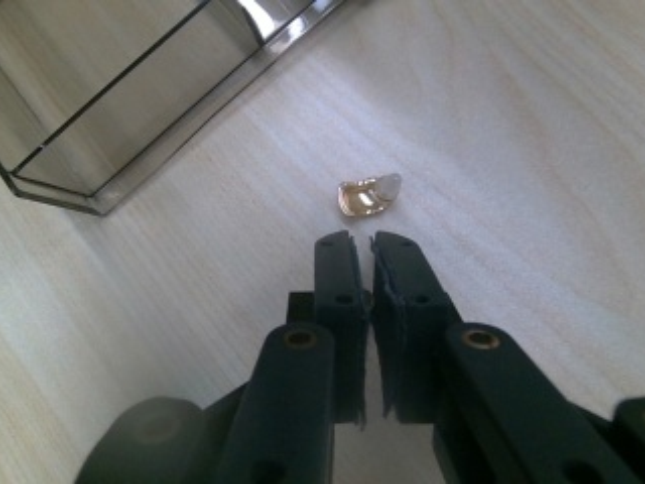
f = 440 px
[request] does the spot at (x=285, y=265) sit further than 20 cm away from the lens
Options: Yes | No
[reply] No
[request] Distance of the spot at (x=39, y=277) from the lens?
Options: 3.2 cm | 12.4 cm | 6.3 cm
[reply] 12.4 cm
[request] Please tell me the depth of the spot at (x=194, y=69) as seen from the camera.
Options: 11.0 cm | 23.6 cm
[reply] 11.0 cm
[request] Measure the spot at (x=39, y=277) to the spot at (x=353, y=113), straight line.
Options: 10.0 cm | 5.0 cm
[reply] 10.0 cm
